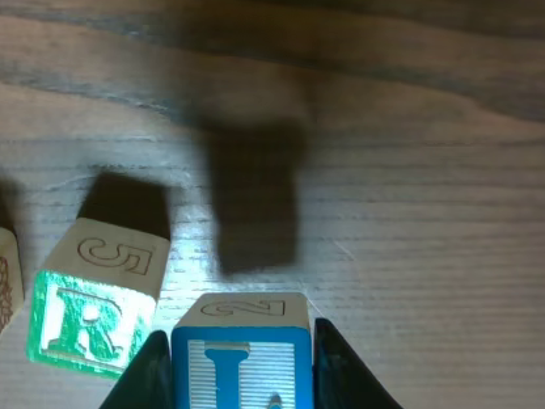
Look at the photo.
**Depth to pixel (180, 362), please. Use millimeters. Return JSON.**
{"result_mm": 85}

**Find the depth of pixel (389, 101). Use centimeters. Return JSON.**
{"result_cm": 11.9}

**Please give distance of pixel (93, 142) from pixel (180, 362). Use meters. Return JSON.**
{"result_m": 0.066}

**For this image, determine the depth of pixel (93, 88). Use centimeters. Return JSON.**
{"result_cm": 10.9}

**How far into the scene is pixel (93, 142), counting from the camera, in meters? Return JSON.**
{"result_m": 0.115}

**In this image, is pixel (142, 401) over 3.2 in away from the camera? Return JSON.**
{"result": false}

